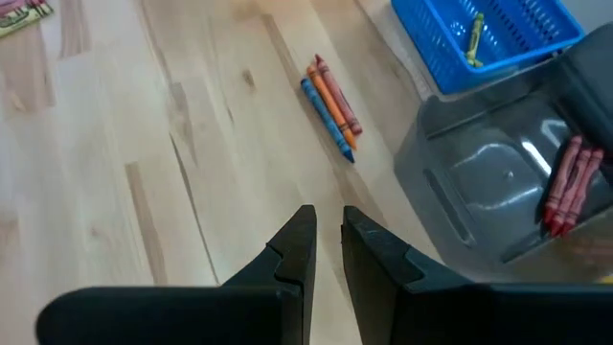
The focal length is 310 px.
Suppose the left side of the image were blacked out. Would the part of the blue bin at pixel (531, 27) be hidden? no
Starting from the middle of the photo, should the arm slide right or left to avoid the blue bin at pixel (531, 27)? left
